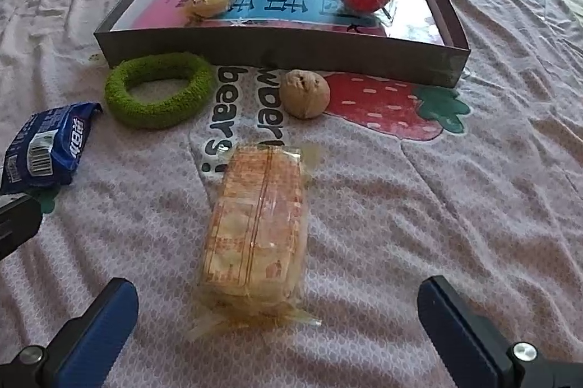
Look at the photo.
**Question:** Suppose the walnut near (308, 93) were placed in the orange wafer pack near (254, 233)'s spot. Would it appear larger in the camera image than it does now? Return JSON.
**Answer:** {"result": "yes"}

**Question:** If a function returns true when its first argument is farther from the camera, does `check(the orange wafer pack near (254, 233), the walnut near (308, 93))` return true? Return JSON.
**Answer:** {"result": "no"}

